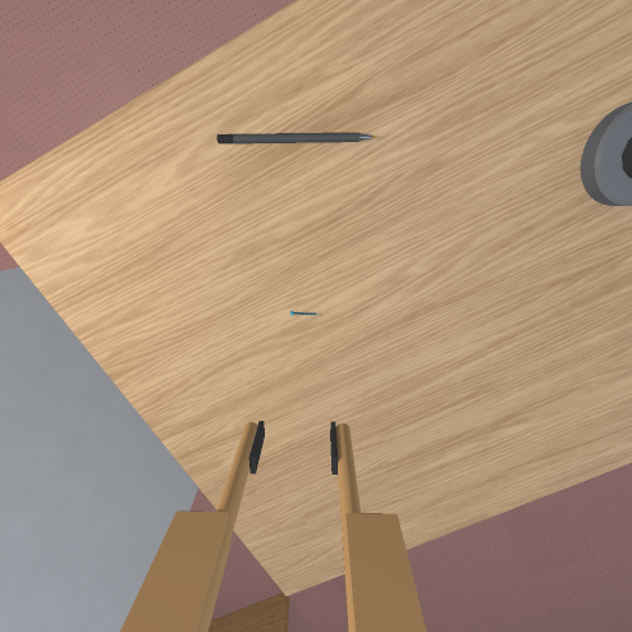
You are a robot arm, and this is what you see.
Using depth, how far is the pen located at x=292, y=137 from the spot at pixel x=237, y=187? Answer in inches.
~2.6 inches
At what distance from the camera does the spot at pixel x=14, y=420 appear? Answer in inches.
~21.4 inches
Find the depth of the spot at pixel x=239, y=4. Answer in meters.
~0.811 meters
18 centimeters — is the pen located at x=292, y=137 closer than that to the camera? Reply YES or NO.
NO
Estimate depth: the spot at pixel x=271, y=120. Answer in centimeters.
~31.3 centimeters
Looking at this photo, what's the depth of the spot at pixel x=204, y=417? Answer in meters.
~0.400 meters
